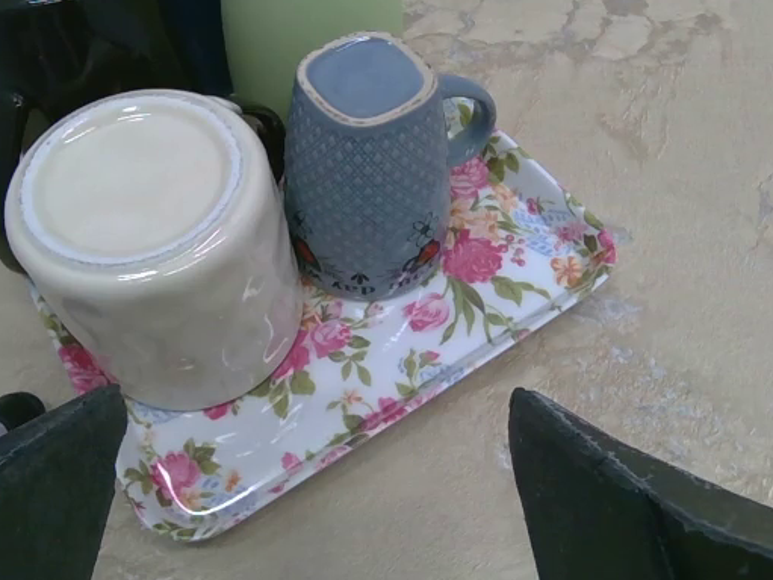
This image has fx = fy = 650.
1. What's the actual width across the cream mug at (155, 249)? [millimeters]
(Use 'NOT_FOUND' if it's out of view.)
Roughly 74 mm.
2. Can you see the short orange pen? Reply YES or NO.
NO.
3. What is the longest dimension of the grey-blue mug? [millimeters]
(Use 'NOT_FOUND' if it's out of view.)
Roughly 98 mm.
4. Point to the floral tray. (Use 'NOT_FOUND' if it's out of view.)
(515, 270)
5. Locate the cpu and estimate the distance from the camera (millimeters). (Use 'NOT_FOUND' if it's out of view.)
NOT_FOUND
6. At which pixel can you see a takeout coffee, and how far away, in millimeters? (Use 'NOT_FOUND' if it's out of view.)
NOT_FOUND
